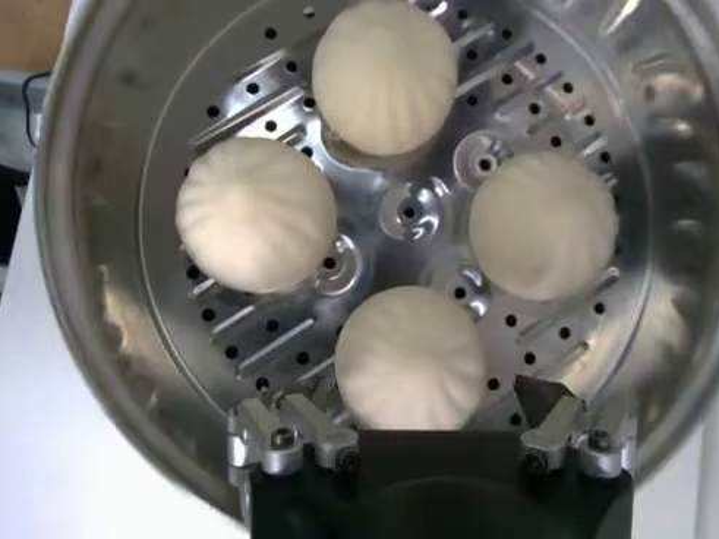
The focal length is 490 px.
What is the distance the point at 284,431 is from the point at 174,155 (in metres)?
0.175

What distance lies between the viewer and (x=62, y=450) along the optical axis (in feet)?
1.290

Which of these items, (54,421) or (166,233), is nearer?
(166,233)

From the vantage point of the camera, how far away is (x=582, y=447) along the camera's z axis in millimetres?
146

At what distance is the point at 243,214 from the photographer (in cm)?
22.2

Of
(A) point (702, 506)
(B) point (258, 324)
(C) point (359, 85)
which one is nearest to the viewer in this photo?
(C) point (359, 85)

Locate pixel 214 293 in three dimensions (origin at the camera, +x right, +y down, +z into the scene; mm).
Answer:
(-76, 13, 262)

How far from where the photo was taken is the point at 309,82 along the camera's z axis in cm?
27.3

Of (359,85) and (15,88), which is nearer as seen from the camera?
(359,85)

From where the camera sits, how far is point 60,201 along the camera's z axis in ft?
0.646

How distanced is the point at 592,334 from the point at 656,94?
5.07 inches

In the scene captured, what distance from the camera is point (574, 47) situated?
0.262m

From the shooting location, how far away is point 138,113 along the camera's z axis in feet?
0.809

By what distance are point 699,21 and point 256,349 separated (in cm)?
26.3

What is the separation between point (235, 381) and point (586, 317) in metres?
0.193

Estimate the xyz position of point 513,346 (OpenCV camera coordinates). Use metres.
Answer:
(0.085, 0.042, 0.261)

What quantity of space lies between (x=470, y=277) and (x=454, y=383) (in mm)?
63

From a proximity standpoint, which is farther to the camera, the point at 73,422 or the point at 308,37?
the point at 73,422

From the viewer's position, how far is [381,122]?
0.800 feet

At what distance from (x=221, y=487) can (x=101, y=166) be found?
152 mm

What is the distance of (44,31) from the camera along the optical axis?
3.857ft

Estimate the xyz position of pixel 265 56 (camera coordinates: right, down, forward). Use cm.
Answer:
(-5.1, -11.8, 27.5)

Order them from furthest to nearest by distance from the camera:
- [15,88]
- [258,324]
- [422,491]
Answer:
1. [15,88]
2. [258,324]
3. [422,491]
